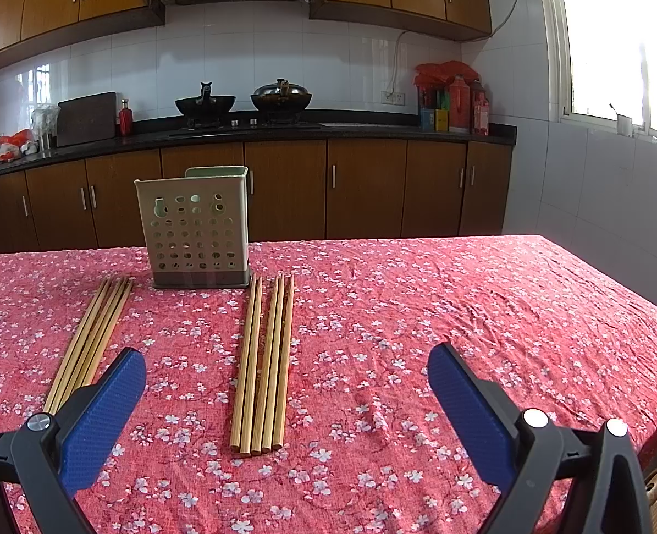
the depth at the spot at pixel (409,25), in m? 1.66
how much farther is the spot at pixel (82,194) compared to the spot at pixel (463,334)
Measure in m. 0.89
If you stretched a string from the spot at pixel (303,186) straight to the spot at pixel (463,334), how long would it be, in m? 1.28
